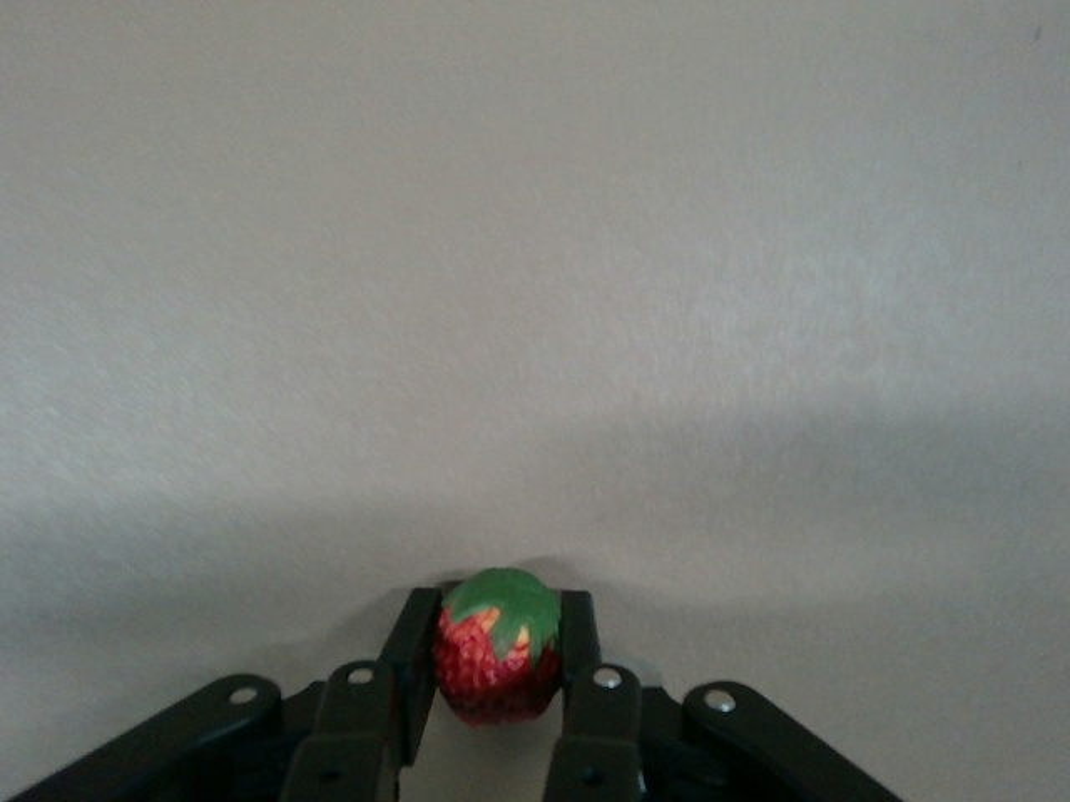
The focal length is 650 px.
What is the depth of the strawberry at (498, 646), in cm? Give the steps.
Real span ≈ 3.1 cm
Edges: (498, 568), (498, 722)
Span in pixels = 722 - 568 = 154 px
Depth = focal length · real span / span in pixels = 650 · 3.1 / 154 = 13.1 cm
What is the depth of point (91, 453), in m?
0.156
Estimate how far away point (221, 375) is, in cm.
15.9
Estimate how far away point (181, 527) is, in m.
0.157
